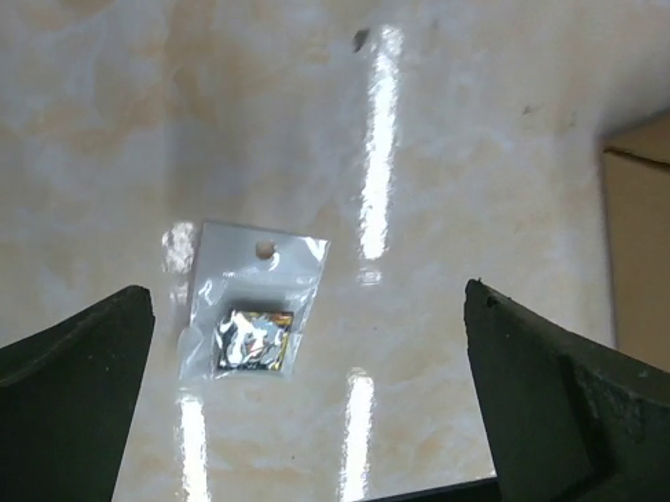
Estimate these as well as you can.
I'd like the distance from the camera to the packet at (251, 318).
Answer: 213 millimeters
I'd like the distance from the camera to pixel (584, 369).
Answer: 89 millimeters
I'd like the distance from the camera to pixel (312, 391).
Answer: 243 millimeters
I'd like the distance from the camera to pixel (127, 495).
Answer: 236 millimeters
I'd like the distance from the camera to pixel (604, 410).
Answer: 81 millimeters
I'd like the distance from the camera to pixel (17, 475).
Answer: 80 millimeters
